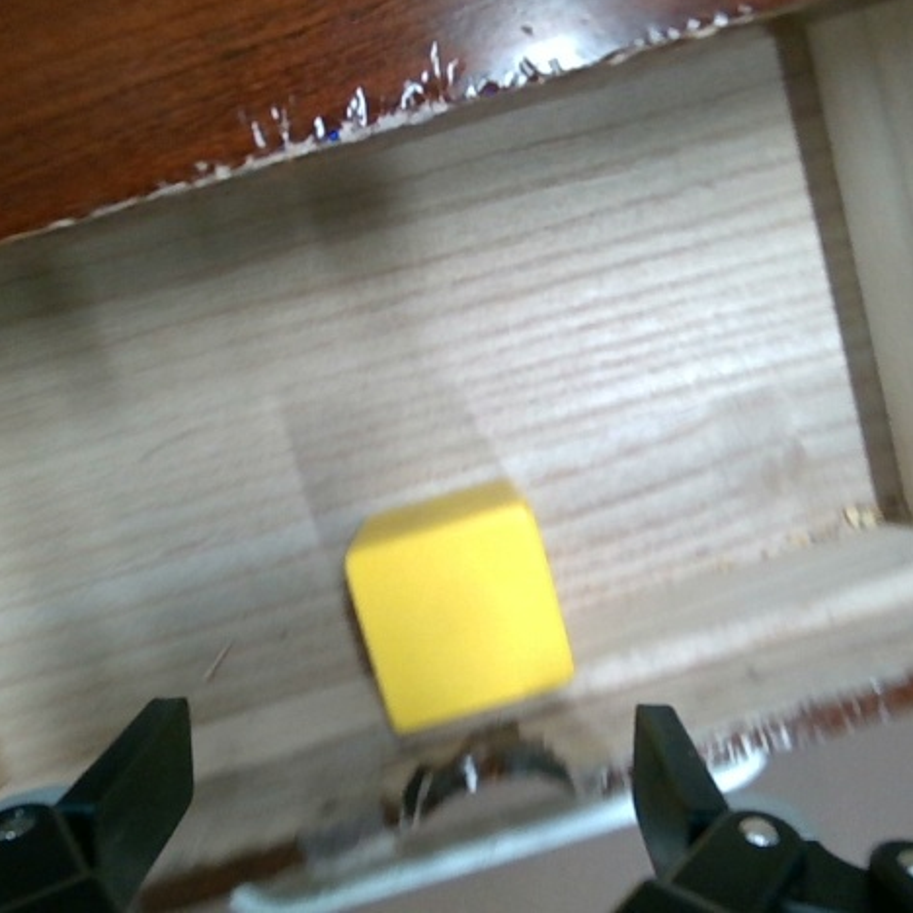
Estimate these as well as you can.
Exercise: find the lateral displacement from the fingertips to the small yellow block at <449, 572>. (Unit: millimetres) Count right as positive. Answer: 6
Seen from my wrist camera, is the small yellow block at <449, 572> above or below my line, and how far (millimetres)? Count down as positive. Answer: -25
